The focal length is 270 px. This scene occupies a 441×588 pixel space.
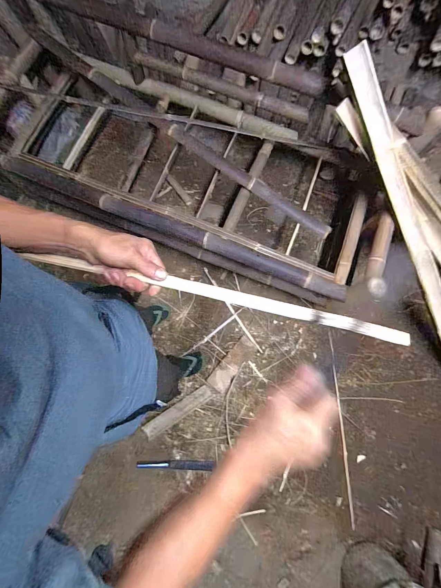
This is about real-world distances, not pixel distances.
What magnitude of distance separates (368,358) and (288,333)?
432 millimetres

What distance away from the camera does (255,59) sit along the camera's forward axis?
0.990 m

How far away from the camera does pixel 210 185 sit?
1270mm

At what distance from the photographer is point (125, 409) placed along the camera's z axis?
19.05 inches

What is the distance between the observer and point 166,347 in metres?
1.363

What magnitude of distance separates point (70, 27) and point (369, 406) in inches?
86.41

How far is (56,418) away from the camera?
0.970 feet

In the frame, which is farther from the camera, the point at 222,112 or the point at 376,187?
the point at 376,187

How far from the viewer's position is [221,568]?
116.5 centimetres

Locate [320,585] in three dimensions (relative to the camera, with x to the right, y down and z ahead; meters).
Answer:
(0.420, 1.230, 1.134)

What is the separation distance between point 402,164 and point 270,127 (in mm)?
566

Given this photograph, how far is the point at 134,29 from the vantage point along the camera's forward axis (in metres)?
1.050

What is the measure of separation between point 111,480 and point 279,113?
5.878 ft

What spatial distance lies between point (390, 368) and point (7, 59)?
88.78 inches

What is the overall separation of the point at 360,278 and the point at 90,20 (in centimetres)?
158.3

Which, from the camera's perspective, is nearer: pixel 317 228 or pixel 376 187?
pixel 317 228

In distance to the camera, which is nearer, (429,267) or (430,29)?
(429,267)

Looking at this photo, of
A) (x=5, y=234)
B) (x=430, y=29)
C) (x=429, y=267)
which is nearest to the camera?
(x=5, y=234)

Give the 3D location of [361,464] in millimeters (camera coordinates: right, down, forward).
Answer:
(691, 835, 1319)

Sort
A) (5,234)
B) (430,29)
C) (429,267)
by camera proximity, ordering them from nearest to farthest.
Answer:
(5,234)
(429,267)
(430,29)

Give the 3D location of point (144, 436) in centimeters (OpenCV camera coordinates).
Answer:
(-35.9, 67.4, 127.2)

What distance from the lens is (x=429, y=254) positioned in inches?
44.76

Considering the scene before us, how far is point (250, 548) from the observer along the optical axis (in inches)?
47.23
